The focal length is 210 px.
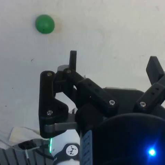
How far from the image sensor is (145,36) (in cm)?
53.5

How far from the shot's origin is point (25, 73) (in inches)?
24.12

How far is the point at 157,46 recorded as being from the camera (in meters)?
0.555

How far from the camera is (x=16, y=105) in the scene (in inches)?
27.30

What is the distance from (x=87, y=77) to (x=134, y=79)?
139mm

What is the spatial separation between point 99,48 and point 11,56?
0.239 meters

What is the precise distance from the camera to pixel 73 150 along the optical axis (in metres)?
0.644

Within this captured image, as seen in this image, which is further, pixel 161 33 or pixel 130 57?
pixel 130 57

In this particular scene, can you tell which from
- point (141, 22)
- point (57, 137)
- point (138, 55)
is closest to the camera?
point (141, 22)

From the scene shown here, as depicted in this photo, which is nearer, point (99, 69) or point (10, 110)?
point (99, 69)

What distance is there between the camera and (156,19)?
0.508m

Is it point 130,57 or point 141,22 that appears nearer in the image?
point 141,22

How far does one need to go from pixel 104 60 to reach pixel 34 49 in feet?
0.625

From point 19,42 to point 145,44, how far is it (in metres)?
0.328

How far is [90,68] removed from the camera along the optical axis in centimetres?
59.8

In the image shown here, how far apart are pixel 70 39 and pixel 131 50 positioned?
0.167 meters

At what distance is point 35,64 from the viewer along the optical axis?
0.591 metres

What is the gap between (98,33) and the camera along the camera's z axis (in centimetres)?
52.9

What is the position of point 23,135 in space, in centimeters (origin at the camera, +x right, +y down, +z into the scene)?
(-21.9, 19.8, 78.0)

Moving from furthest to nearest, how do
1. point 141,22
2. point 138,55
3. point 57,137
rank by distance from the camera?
1. point 57,137
2. point 138,55
3. point 141,22

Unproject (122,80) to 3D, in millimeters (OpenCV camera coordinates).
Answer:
(121, -6, 625)

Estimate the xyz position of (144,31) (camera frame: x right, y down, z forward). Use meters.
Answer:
(0.156, -0.129, 0.526)

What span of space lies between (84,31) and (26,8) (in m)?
0.144
